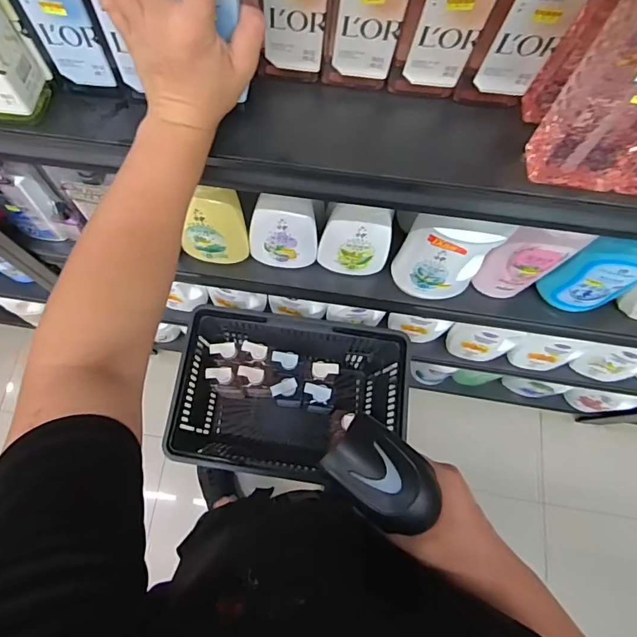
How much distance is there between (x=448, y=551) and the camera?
1.338ft

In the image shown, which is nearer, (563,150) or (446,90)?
(563,150)

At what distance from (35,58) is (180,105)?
0.603 feet

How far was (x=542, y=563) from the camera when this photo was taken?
1.628 meters

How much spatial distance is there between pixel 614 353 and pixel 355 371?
1.794ft

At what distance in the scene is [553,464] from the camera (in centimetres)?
161.9

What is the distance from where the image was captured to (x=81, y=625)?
312mm

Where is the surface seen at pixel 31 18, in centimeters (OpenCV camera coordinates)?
(-25.7, -26.8, 36.7)

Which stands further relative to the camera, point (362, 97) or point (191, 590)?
point (362, 97)

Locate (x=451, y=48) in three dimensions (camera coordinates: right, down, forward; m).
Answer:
(0.121, -0.250, 0.422)

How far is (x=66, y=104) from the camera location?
454 mm

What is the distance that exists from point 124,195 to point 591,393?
4.558ft

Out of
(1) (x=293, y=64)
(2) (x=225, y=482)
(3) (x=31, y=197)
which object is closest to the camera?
(1) (x=293, y=64)

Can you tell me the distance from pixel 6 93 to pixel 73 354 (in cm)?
27.9

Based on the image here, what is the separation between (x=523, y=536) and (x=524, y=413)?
0.428m

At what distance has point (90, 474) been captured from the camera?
283 millimetres

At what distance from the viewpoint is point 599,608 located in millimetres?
1545

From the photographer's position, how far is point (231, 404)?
116.7cm

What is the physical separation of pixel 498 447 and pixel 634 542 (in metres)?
0.445

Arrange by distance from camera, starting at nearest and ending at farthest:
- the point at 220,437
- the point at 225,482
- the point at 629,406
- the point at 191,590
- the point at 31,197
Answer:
the point at 191,590, the point at 31,197, the point at 220,437, the point at 629,406, the point at 225,482

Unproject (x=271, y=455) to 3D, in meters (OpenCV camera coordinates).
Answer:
(-0.124, 0.342, 1.159)

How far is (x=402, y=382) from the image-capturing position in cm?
96.2
